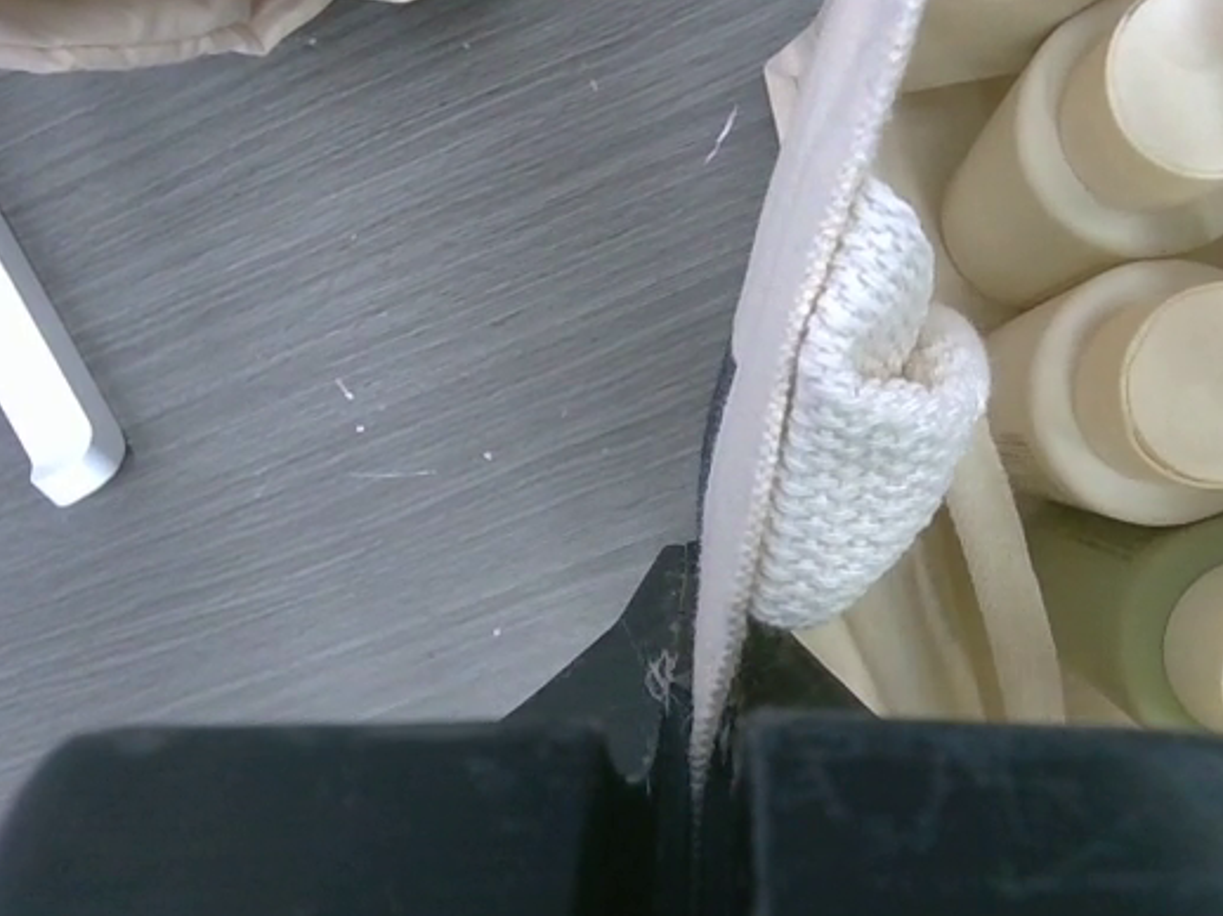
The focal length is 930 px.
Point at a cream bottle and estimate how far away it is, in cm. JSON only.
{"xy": [1141, 135], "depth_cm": 20.5}
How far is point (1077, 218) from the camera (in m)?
0.237
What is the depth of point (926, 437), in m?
0.089
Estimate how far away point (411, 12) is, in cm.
37.5
